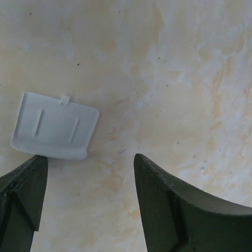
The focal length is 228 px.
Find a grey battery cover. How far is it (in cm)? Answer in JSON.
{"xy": [54, 126], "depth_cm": 14.4}
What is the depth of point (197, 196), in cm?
8.0
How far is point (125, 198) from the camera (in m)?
0.192
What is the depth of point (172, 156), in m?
0.187
